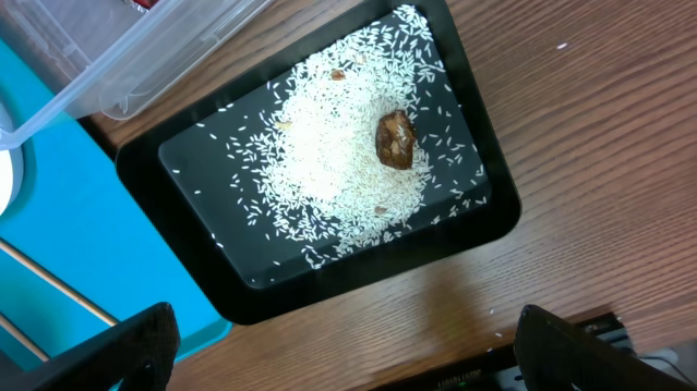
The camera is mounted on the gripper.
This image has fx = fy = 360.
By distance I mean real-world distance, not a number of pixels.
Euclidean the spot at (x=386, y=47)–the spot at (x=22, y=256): 42.4 cm
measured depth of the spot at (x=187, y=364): 41.2 cm
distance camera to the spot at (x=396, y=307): 34.7 cm
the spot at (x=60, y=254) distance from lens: 36.2 cm
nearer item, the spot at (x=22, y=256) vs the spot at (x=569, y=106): the spot at (x=569, y=106)
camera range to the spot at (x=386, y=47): 25.5 cm
